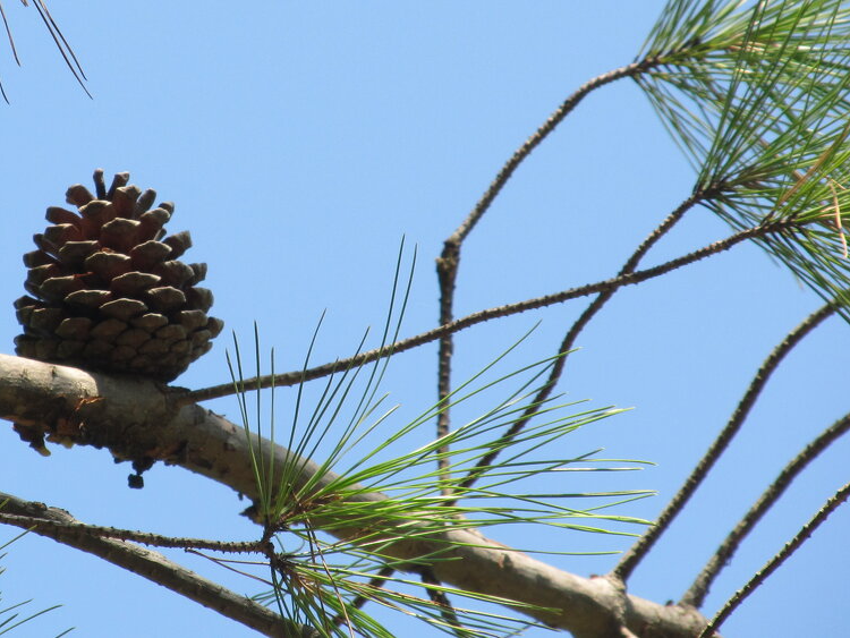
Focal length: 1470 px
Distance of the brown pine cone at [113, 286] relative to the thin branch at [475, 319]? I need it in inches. 6.0
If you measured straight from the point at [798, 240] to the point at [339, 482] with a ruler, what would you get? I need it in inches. 8.2
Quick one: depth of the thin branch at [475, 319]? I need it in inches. 20.8
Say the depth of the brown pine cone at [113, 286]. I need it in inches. 23.4
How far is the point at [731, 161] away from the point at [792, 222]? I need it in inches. 1.9
